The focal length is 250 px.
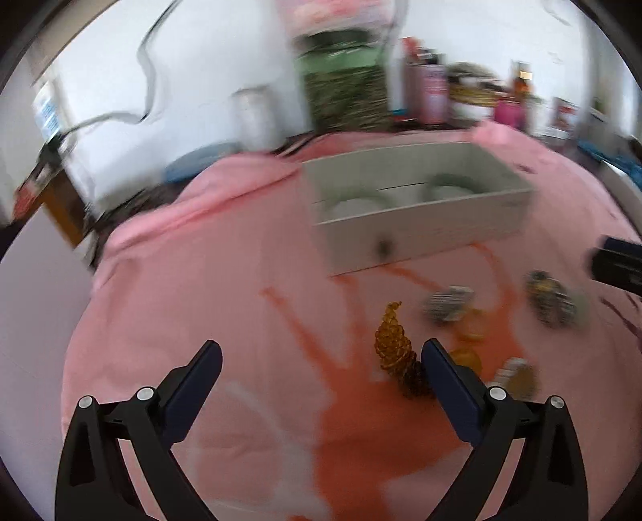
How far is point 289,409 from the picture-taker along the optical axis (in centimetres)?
11.8

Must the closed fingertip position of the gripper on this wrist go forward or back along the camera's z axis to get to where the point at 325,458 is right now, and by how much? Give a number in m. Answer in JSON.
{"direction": "back", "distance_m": 0.033}

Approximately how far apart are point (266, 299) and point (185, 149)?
0.390 meters

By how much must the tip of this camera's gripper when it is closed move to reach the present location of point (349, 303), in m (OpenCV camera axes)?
(0.018, -0.015, 0.026)

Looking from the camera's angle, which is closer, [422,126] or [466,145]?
[466,145]

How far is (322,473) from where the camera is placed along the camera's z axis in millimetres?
92

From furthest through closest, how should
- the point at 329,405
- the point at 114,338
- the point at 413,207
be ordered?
the point at 114,338 > the point at 413,207 > the point at 329,405

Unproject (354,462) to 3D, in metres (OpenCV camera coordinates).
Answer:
(0.016, 0.093, 0.094)

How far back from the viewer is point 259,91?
28.4 centimetres

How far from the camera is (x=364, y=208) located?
0.216m

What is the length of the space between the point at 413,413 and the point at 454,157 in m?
0.233

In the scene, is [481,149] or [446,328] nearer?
[446,328]

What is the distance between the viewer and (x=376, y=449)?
9.7cm

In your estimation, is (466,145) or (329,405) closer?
(329,405)

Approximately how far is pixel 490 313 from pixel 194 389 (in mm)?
168

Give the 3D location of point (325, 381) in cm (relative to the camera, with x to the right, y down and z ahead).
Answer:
(0.2, 6.0, 12.6)

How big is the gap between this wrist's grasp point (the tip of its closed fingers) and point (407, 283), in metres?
0.070

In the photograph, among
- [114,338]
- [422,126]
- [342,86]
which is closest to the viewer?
[114,338]

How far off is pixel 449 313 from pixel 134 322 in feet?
0.809

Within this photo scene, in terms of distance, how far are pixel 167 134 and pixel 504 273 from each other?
529mm

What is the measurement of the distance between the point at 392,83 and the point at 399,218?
1.263 feet

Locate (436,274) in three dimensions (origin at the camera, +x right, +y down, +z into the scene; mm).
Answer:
(80, 1, 159)

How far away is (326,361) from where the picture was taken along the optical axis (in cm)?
13.4

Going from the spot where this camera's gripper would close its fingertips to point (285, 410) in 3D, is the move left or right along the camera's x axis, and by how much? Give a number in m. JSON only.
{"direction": "left", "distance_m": 0.019}

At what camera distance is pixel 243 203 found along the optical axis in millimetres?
256

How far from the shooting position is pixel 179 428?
6.1cm

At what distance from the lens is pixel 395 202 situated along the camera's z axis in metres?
0.214
